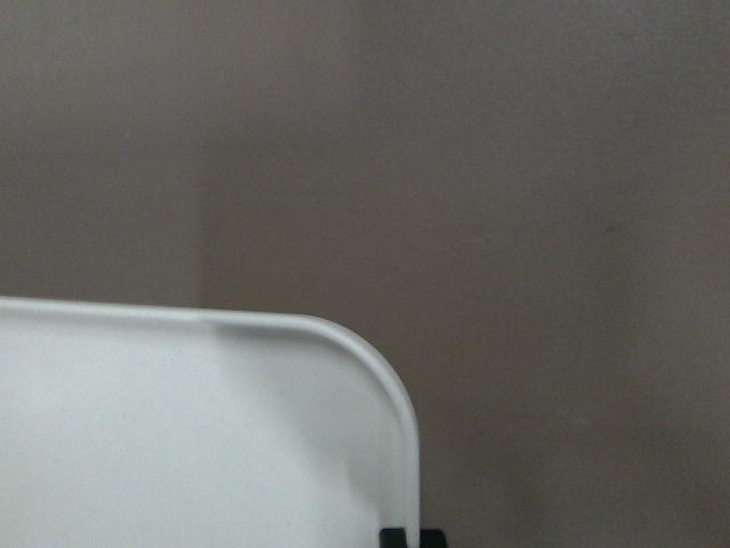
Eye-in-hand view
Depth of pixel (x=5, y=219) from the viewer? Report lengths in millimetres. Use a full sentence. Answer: From where the picture was taken, pixel (x=5, y=219) is about 367 millimetres away.
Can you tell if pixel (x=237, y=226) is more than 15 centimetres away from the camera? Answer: yes
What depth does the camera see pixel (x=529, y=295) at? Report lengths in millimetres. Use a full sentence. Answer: The distance between the lens and pixel (x=529, y=295) is 258 millimetres.
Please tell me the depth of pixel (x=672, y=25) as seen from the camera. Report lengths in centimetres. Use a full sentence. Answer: The depth of pixel (x=672, y=25) is 22.6 centimetres.
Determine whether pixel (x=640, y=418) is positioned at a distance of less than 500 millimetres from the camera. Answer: yes
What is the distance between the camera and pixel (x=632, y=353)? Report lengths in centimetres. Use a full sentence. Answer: Measured from the camera, pixel (x=632, y=353) is 24.6 centimetres away.
